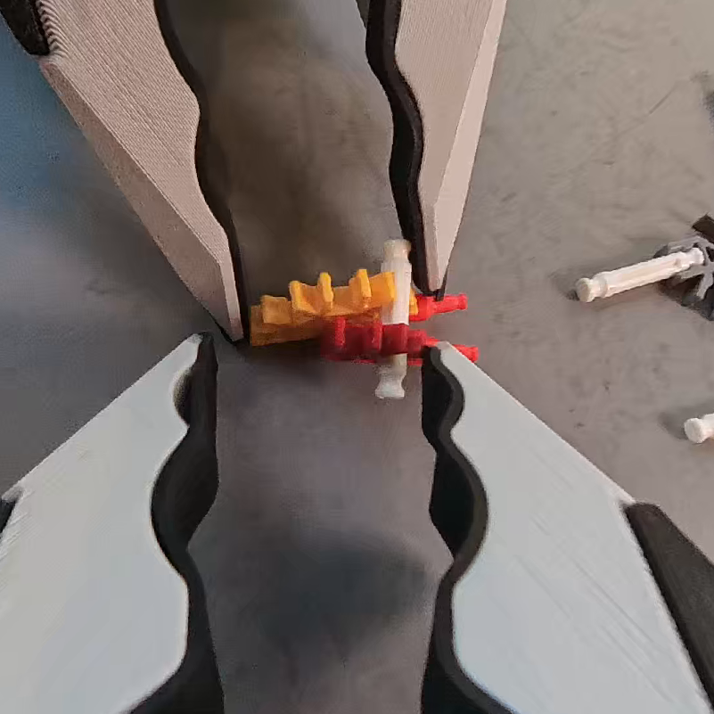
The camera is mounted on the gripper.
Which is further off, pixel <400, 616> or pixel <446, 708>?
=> pixel <400, 616>
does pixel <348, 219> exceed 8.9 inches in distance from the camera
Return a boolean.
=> false
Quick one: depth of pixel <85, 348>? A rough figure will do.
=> 6 inches
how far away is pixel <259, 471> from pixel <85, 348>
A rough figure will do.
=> 2 inches
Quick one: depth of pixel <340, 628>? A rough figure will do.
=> 6 inches
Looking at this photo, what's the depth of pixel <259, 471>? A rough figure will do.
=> 6 inches
